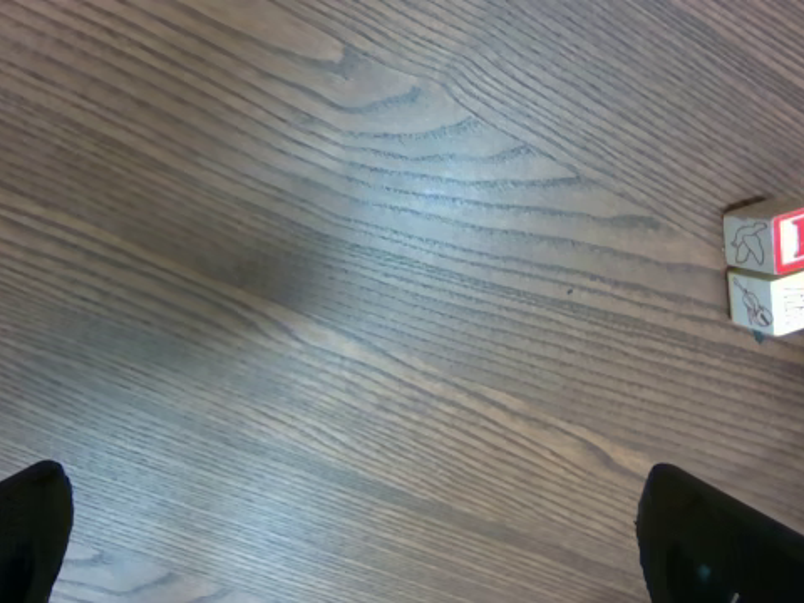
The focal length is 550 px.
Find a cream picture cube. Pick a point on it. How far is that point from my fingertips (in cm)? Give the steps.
Where the fingertips would meet: pixel (341, 495), depth ~ 9.5 cm
Cream picture cube: pixel (778, 302), depth ~ 27.4 cm
Ahead = object depth - fingertip depth = 27.4 - 9.5 = 17.9 cm
Right of the fingertips ~ 22.0 cm
Down from the fingertips ~ -3.4 cm
Distance = sqrt(ahead**2 + right**2 + down**2) = sqrt(17.9**2 + 22.0**2 + (-3.4)**2) = 28.6 cm
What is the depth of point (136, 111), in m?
0.24
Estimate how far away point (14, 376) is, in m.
0.26
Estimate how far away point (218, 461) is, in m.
0.28
